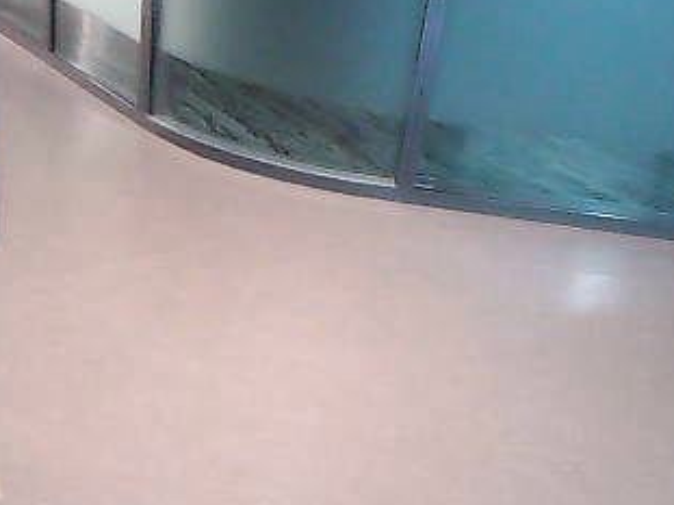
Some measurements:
I want to know how far the spot at [1, 317] is from the camera. Answer in feet. Use a full sentence.
Answer:
The z-distance from the camera to the spot at [1, 317] is 6.5 feet.
Work out which of the spot at [139, 250] and the pinkish floor at [464, 477] is closer to the camera. Use a full sentence.
Answer:
The spot at [139, 250] and the pinkish floor at [464, 477] differ in depth, and the closer of them is the pinkish floor at [464, 477].
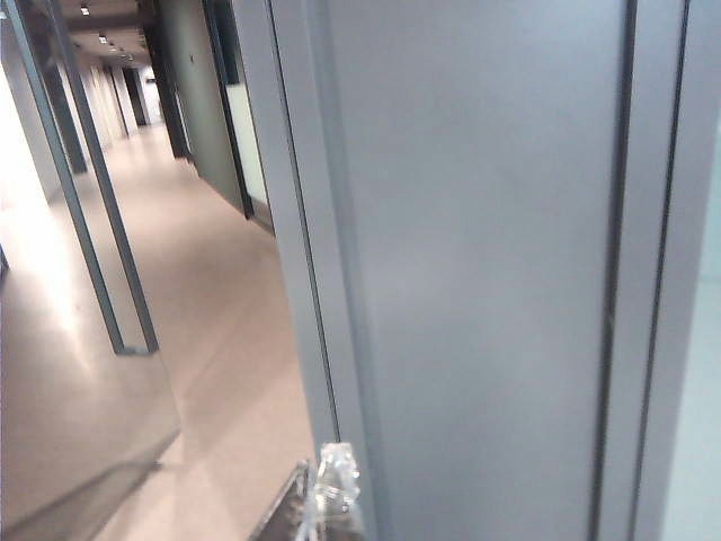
I want to know how far the grey wall panel at [473, 259] is from the camera. Answer in feet. Use a full sentence.
Answer:
The z-distance from the camera to the grey wall panel at [473, 259] is 1.3 feet.
Work out which of the spot at [321, 42] and the spot at [20, 450] is closer to the camera. Use a full sentence.
Answer:
The spot at [321, 42] and the spot at [20, 450] differ in depth, and the closer of them is the spot at [321, 42].
